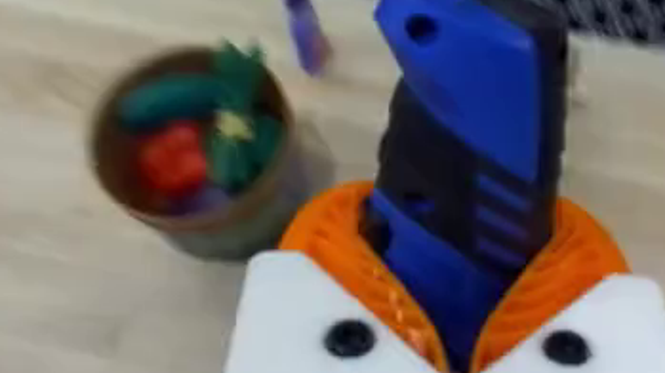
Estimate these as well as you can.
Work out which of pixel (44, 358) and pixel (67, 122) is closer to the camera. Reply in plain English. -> Pixel (44, 358) is closer to the camera.
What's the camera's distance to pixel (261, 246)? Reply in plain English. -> It's roughly 55.4cm from the lens.
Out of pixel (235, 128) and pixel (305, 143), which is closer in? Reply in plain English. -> Pixel (235, 128) is nearer the lens.
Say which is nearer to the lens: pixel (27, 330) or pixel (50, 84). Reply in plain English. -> Closer: pixel (27, 330)
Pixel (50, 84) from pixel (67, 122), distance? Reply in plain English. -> They're about 4.6cm apart.
